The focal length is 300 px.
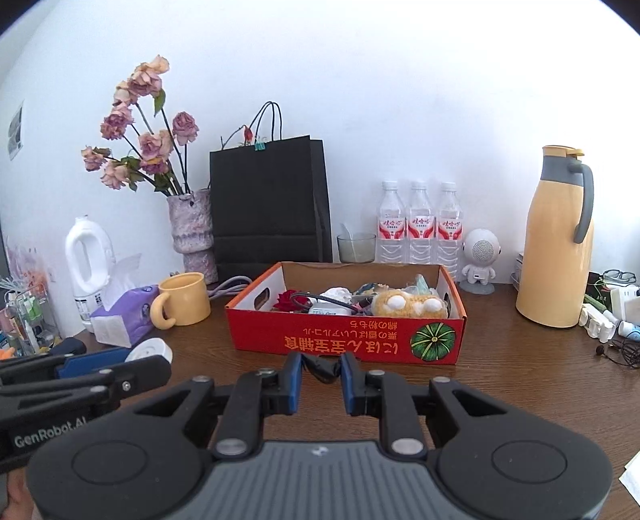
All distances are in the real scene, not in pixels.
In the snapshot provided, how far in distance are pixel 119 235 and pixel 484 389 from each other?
1125 millimetres

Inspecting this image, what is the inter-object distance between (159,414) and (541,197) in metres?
0.563

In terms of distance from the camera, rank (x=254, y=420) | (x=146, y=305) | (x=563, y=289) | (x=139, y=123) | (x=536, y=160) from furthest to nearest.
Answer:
1. (x=139, y=123)
2. (x=536, y=160)
3. (x=146, y=305)
4. (x=563, y=289)
5. (x=254, y=420)

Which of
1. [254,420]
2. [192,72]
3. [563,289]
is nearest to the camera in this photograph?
[254,420]

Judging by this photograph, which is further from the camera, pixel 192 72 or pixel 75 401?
pixel 192 72

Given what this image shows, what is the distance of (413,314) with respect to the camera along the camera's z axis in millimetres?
378

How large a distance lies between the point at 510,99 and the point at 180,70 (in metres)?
0.866

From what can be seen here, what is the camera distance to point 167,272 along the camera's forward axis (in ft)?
2.861

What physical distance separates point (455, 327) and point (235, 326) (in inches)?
11.80

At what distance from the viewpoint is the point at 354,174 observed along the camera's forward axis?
0.652 m

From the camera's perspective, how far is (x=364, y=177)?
2.129ft

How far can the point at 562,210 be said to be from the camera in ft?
1.186

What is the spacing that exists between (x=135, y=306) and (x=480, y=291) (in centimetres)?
67.4

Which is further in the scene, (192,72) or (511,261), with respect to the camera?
(192,72)

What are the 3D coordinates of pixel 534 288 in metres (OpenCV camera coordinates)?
(0.375, 0.041, 0.425)

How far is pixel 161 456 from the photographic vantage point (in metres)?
0.044

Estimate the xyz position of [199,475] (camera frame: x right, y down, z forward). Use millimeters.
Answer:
(-23, 39, 41)

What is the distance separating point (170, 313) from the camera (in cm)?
50.3

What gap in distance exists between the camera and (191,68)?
0.671 m

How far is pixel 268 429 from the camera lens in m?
0.271

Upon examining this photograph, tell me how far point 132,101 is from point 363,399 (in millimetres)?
759

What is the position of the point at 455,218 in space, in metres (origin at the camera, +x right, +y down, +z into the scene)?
(0.278, -0.090, 0.571)

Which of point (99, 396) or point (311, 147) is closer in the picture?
point (99, 396)
